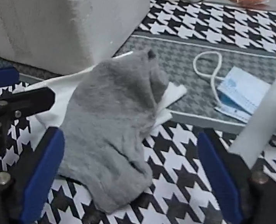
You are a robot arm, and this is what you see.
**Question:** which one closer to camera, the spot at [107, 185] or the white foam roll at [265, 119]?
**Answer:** That would be the spot at [107, 185].

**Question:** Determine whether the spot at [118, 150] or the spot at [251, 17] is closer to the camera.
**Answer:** Should be the spot at [118, 150].

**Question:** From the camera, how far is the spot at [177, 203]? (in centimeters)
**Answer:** Maybe 14.6 cm.

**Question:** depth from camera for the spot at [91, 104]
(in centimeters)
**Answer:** I'd estimate 19.1 cm.

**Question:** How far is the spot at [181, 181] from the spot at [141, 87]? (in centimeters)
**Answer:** Best guess: 7.3 cm.

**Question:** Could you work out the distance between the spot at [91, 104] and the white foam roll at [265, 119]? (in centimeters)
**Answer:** About 14.1 cm, straight-line.

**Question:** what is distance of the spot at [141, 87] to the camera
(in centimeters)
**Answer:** Looks like 17.0 cm.

